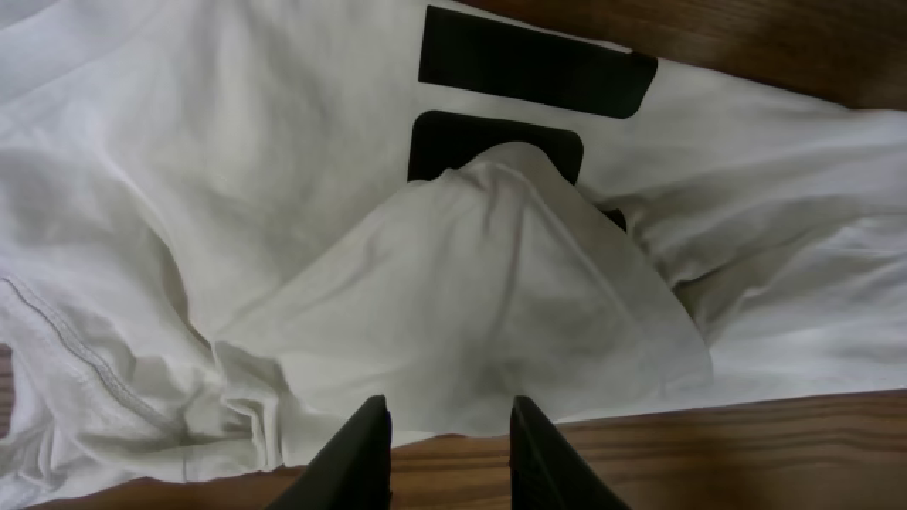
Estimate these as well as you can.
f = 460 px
Q1. Say whether the white fabric at pixel 228,299 is less than 0.2m from the pincer tips. Write 1 for yes and 0 for no.
A1. 1

